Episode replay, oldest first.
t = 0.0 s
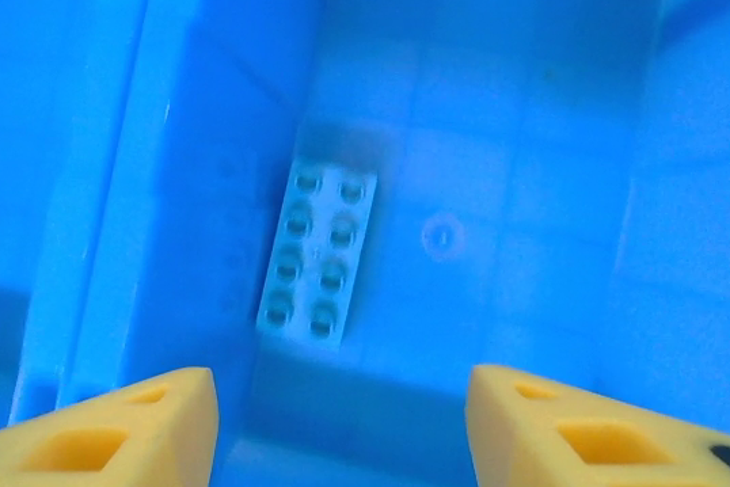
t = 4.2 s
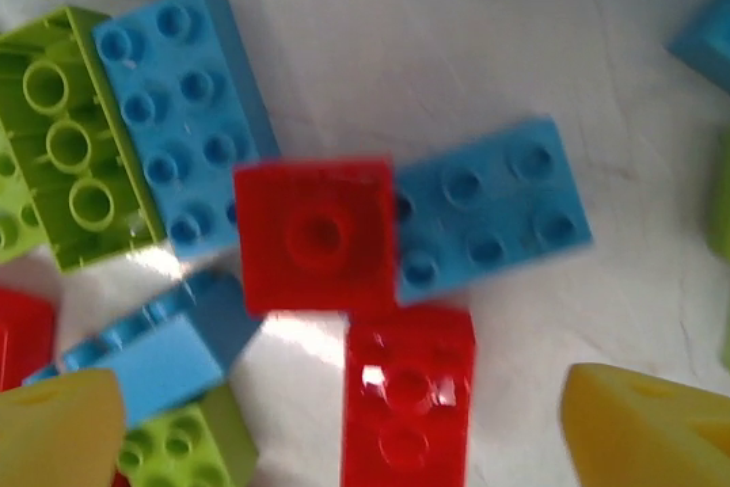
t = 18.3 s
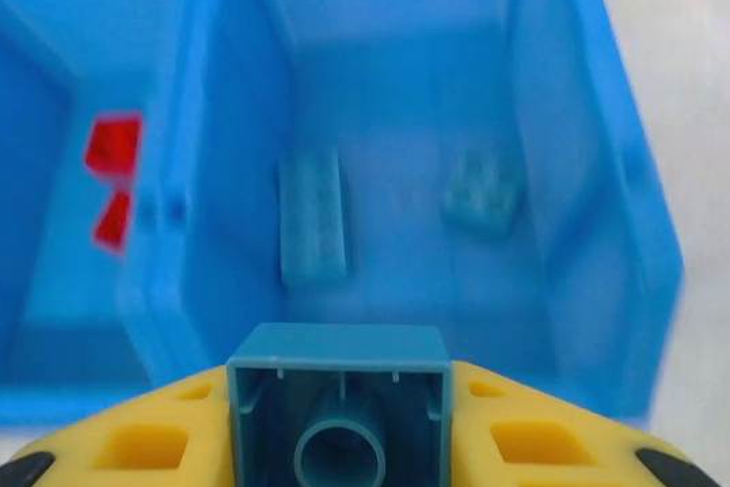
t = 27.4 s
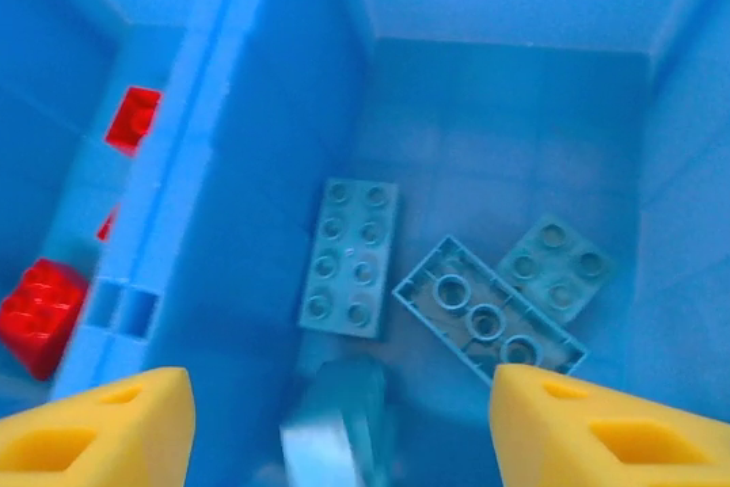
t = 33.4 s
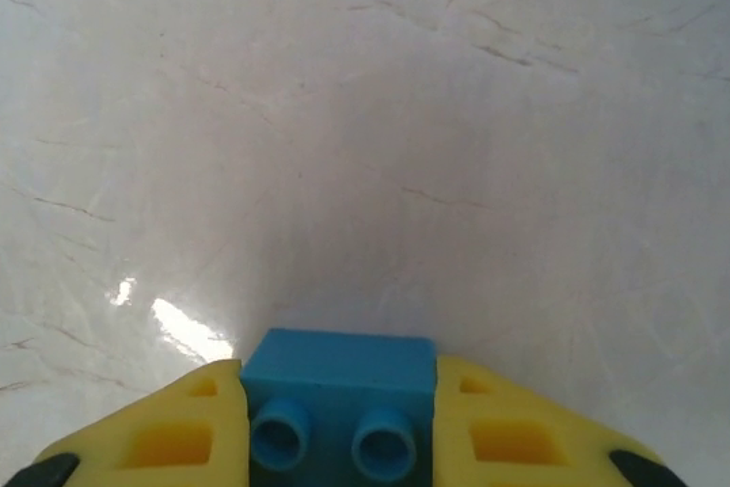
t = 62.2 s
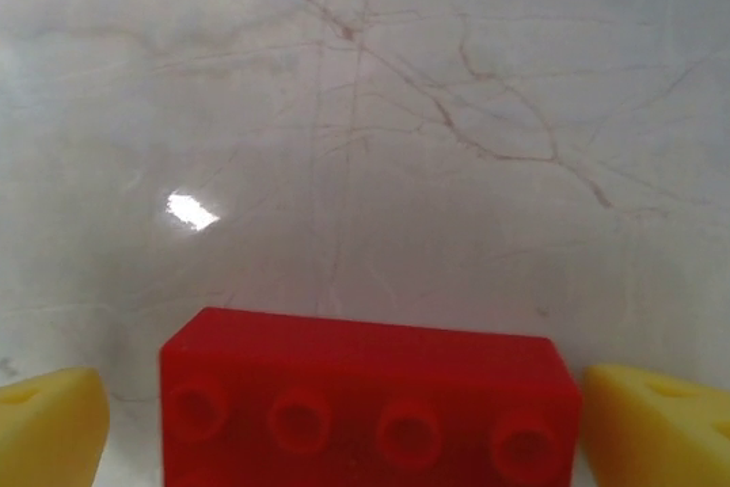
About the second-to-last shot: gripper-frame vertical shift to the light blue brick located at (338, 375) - 1.1 centimetres up
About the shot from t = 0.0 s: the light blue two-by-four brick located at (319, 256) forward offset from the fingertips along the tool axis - 9.3 centimetres
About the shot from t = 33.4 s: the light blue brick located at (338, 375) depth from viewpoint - 8.2 centimetres
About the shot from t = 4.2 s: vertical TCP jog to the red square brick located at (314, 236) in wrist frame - 1.4 centimetres up
